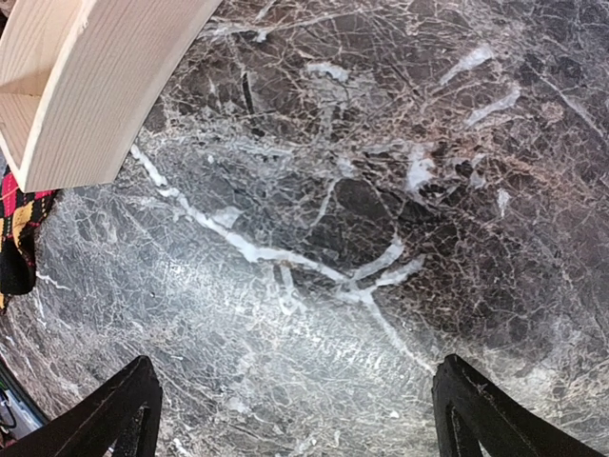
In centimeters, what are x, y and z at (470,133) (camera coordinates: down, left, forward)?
(-3.1, -5.7, 9.3)

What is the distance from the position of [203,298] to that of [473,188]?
119mm

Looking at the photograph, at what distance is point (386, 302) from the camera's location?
0.113m

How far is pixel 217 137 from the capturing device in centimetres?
12.4

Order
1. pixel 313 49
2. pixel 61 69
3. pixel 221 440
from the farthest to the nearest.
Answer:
pixel 221 440 > pixel 313 49 > pixel 61 69

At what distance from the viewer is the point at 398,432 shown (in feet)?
0.395

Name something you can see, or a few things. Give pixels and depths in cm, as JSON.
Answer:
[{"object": "tray", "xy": [86, 86], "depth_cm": 9.2}]

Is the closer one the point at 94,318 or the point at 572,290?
the point at 572,290

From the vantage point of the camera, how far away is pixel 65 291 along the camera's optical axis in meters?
0.187

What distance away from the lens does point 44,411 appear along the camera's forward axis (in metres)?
0.274

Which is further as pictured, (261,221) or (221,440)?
(221,440)

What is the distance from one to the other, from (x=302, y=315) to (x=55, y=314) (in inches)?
8.11

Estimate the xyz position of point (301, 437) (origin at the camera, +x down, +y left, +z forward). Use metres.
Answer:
(0.103, -0.003, 0.138)

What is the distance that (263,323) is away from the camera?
132 millimetres

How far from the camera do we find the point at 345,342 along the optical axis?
0.121 meters

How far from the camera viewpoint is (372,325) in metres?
0.116

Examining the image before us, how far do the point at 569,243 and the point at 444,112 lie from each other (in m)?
0.064

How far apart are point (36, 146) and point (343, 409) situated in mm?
164
